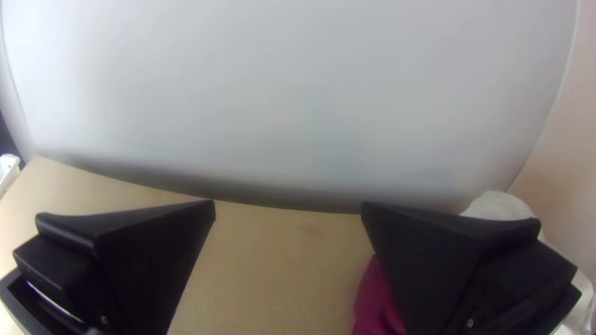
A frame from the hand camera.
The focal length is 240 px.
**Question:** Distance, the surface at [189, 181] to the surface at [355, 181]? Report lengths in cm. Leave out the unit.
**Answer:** 40.6

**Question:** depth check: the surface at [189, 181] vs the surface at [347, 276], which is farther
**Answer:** surface at [189, 181]

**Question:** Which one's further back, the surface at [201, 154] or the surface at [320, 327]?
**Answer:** surface at [201, 154]

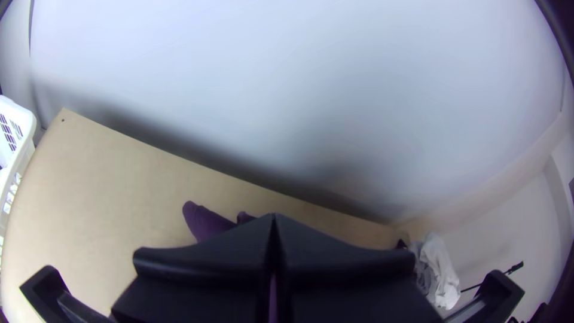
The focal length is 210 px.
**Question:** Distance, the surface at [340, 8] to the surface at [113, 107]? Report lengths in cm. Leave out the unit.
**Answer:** 53.9

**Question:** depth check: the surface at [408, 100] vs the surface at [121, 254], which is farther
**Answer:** surface at [408, 100]

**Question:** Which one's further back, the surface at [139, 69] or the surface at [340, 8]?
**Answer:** surface at [139, 69]

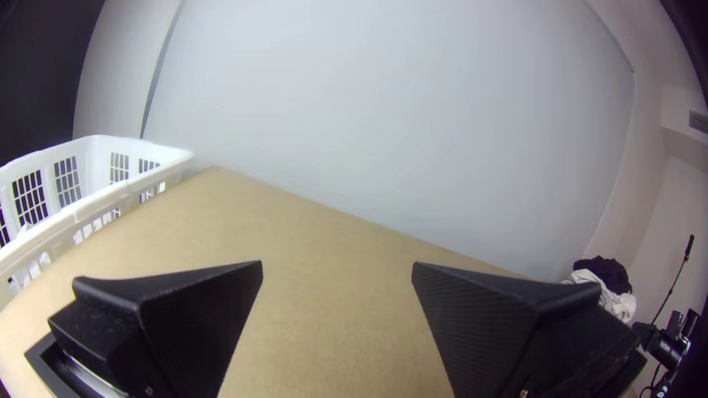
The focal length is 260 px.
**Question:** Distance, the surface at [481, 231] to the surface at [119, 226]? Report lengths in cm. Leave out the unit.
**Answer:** 88.1

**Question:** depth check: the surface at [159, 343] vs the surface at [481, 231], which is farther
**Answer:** surface at [481, 231]

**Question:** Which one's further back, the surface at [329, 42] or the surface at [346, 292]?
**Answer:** surface at [329, 42]

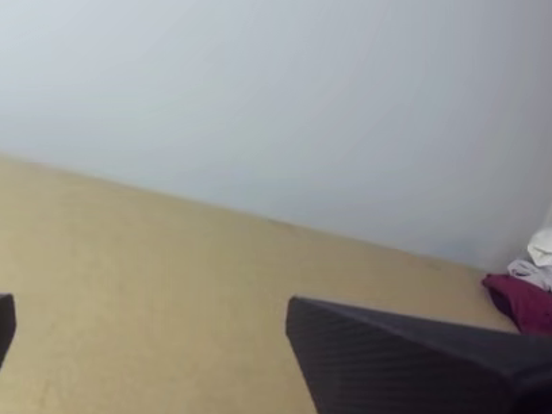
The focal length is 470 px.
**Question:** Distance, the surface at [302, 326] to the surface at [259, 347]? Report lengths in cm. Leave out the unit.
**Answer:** 26.1

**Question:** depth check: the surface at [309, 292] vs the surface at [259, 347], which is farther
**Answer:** surface at [309, 292]

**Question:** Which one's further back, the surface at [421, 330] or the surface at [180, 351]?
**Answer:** surface at [180, 351]

